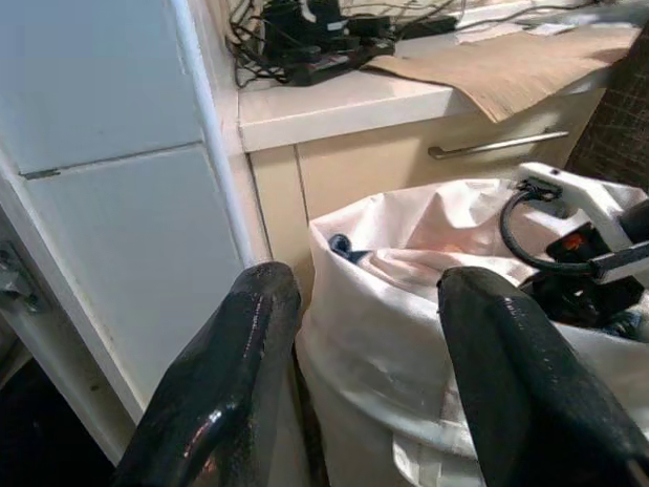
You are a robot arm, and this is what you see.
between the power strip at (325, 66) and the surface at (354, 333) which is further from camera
Looks like the power strip at (325, 66).
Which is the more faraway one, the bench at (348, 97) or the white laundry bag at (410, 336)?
The bench is farther.
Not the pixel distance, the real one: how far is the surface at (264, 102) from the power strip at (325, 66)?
Estimated: 138 millimeters.
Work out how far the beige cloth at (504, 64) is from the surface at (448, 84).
I'd say 124 millimeters.
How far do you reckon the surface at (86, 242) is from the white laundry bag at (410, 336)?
approx 232 millimeters
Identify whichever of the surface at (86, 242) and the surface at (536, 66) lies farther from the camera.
The farther one is the surface at (536, 66).
